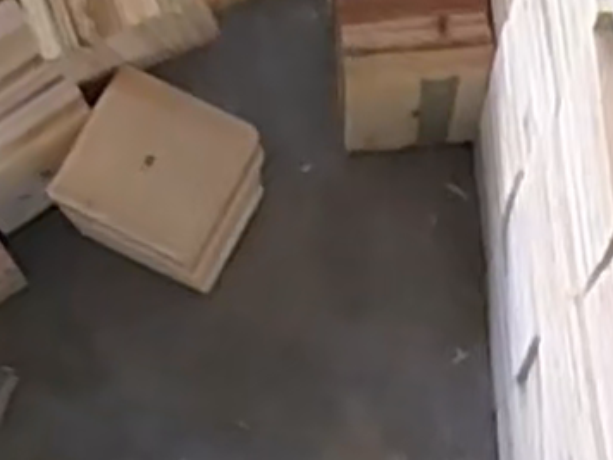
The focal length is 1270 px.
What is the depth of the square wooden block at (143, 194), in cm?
78.1
